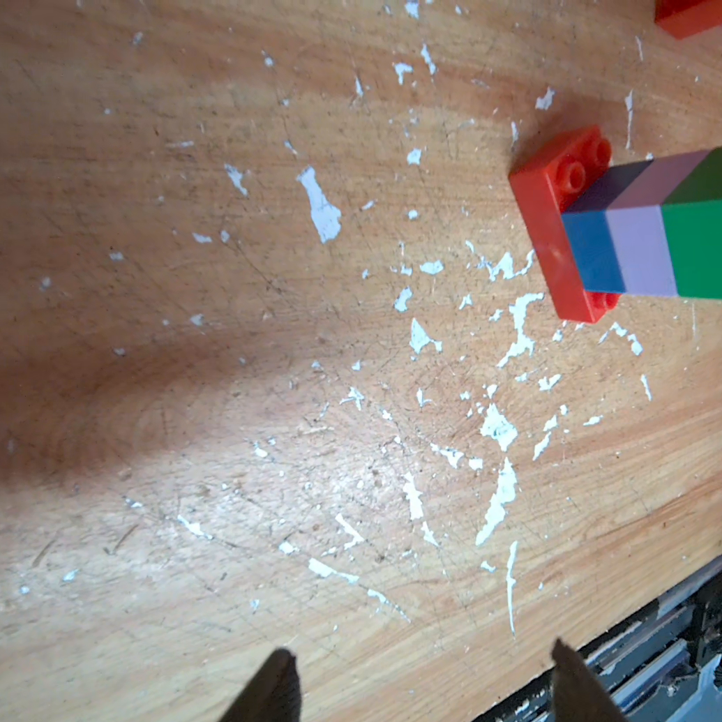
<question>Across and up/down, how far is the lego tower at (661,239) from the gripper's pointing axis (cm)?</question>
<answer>7.8 cm to the right, 6.5 cm up</answer>
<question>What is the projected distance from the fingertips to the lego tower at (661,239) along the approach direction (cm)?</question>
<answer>Approx. 9.3 cm</answer>
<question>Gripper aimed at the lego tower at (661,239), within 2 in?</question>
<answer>No</answer>
